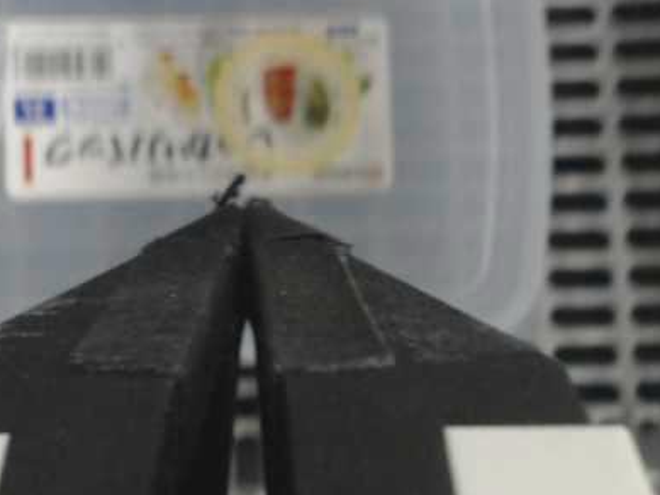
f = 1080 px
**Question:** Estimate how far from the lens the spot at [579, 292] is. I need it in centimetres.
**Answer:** Close to 39.8 cm.

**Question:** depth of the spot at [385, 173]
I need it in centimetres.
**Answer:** 31.8 cm from the camera.

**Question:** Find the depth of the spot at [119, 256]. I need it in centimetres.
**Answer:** 31.2 cm from the camera.

